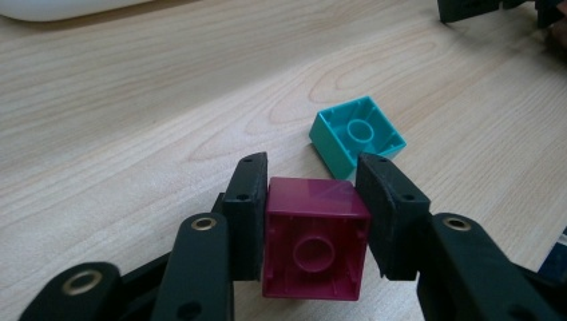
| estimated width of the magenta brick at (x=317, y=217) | 3 cm |
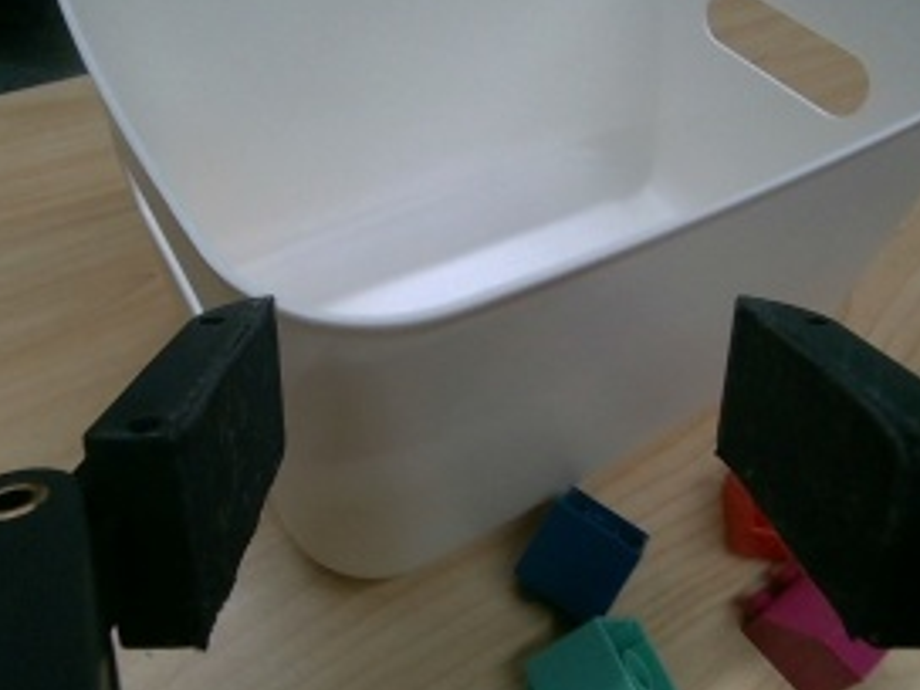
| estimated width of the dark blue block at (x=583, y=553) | 3 cm |
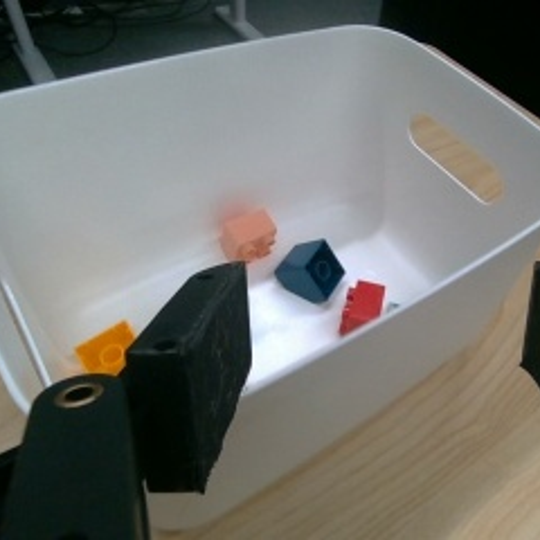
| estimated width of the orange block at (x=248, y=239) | 4 cm |
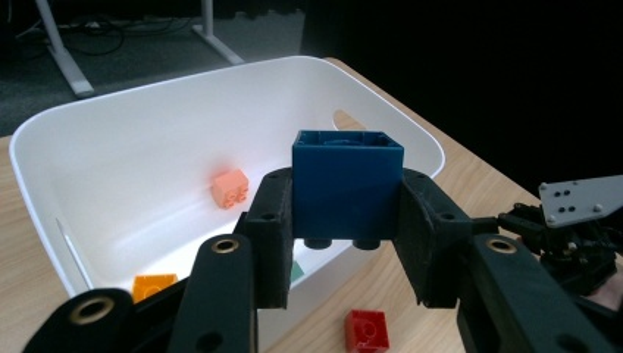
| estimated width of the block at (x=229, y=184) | 4 cm |
